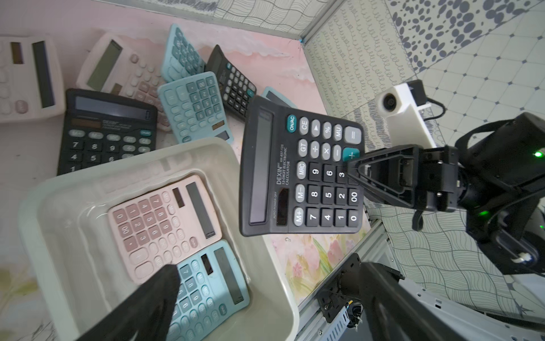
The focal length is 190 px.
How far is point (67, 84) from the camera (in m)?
0.313
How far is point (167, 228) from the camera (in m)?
0.325
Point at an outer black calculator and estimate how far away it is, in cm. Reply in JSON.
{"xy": [237, 89], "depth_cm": 47.3}
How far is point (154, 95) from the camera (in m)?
0.366
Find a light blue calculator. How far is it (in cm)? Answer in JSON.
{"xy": [213, 293], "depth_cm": 32.8}
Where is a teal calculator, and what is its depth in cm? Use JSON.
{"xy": [182, 60], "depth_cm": 36.4}
